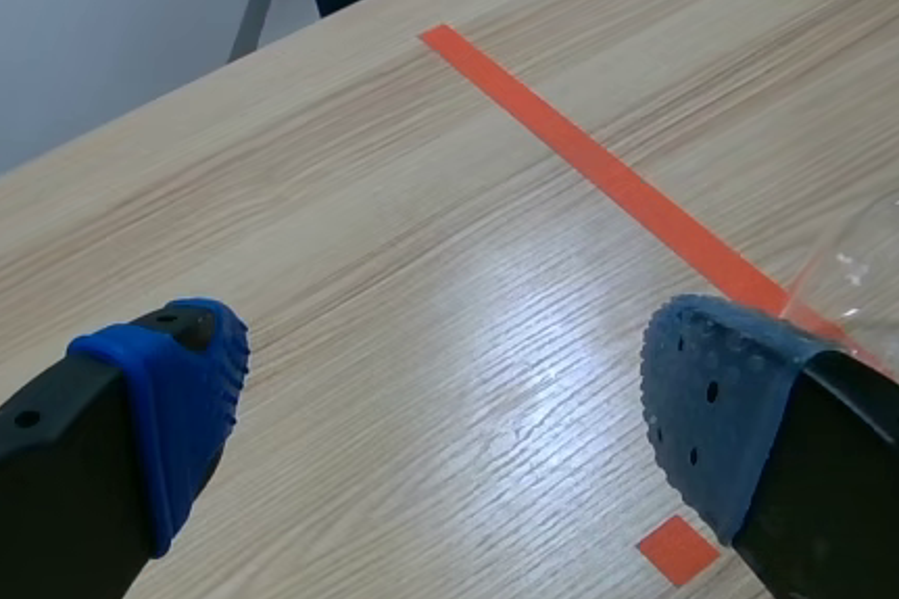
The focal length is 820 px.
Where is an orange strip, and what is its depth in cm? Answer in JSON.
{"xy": [676, 549], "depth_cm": 28.2}
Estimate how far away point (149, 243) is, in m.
0.432
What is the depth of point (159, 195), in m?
0.455
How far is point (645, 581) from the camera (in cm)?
27.8
